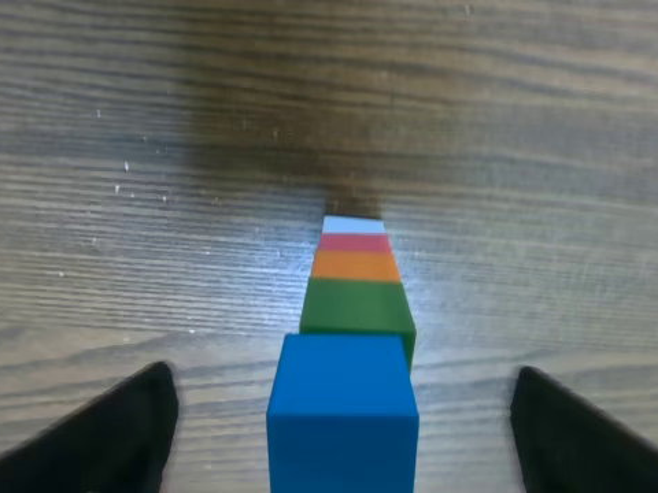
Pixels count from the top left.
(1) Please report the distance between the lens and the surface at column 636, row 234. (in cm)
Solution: Maybe 19.6 cm.
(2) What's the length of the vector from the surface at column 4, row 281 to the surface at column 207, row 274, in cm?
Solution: Roughly 9.5 cm.
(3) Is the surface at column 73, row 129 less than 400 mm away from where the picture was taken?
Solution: Yes.
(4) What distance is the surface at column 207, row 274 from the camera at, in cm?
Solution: Its depth is about 20.7 cm.
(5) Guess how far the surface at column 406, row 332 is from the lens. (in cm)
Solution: That's 9.9 cm.
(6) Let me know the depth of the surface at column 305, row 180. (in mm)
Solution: 192 mm or so.
